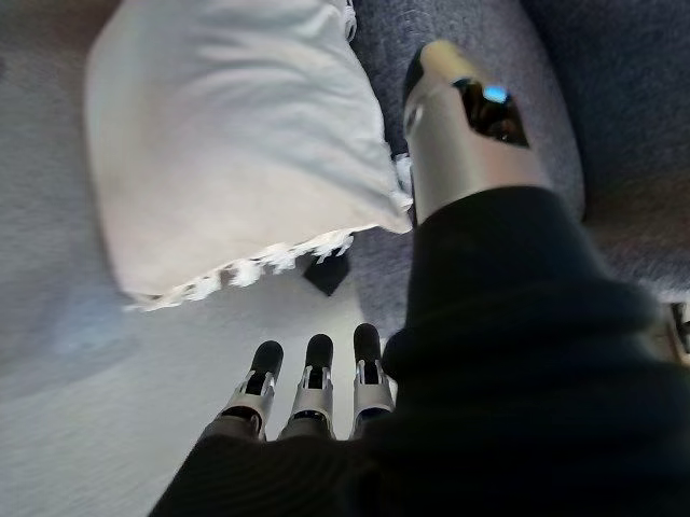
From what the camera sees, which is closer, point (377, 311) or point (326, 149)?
point (326, 149)

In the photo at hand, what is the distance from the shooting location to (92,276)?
408mm

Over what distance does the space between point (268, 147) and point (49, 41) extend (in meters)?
0.42

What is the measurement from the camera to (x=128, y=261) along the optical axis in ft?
1.26

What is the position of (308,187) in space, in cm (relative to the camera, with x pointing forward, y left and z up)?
(27.2, 2.9, 6.4)

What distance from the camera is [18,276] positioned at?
1.196ft

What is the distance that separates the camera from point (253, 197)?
28.4 centimetres

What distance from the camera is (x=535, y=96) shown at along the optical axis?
459 mm

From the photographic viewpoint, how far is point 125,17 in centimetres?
32.0

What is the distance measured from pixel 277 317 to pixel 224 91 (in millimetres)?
372

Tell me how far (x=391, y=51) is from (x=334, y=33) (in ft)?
0.21

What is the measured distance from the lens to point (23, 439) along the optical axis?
33.8cm

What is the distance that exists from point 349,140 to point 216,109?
0.11m

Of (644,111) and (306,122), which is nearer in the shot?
(306,122)

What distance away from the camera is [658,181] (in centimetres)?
54.0

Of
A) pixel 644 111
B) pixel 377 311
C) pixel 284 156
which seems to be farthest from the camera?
pixel 644 111

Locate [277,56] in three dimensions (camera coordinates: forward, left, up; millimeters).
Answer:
(270, 54, 170)

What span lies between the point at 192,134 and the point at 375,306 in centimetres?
24.9

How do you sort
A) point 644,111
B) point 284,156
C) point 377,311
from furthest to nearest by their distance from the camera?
point 644,111
point 377,311
point 284,156

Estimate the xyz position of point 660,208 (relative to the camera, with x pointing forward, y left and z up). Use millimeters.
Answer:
(468, -445, 81)

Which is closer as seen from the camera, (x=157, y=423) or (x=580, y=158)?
(x=157, y=423)

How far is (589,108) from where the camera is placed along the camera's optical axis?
25.98 inches

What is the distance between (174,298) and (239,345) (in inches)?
4.74
